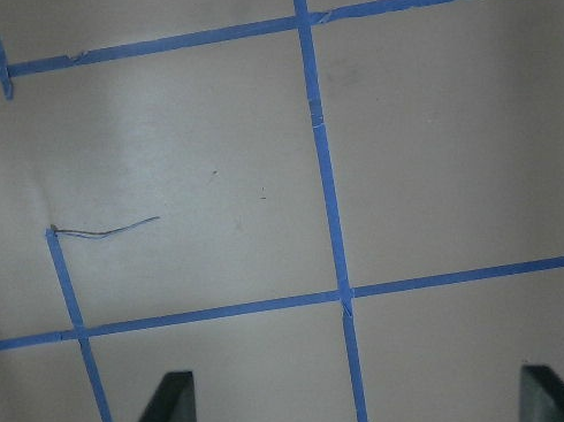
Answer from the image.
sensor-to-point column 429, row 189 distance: 0.453 m
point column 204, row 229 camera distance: 0.474 m
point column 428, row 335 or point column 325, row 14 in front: point column 325, row 14
